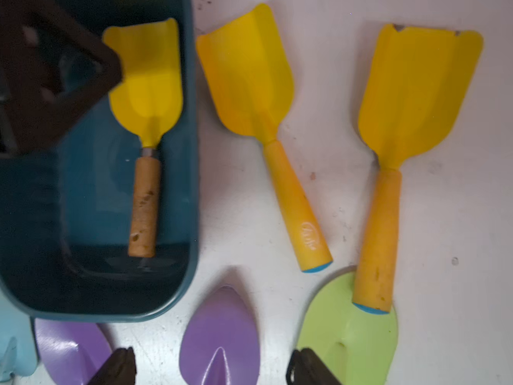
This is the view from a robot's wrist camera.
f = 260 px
**Question:** Which way do you tap the yellow plastic shovel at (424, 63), right or left in this view, to close the gap between it and the yellow shovel blade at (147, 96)?
**Answer:** left

**Question:** Suppose someone exchanges the positions of the yellow plastic shovel and the yellow shovel blade; where would the yellow shovel blade sit relative to the yellow plastic shovel in the photo, right or left?
**Answer:** right

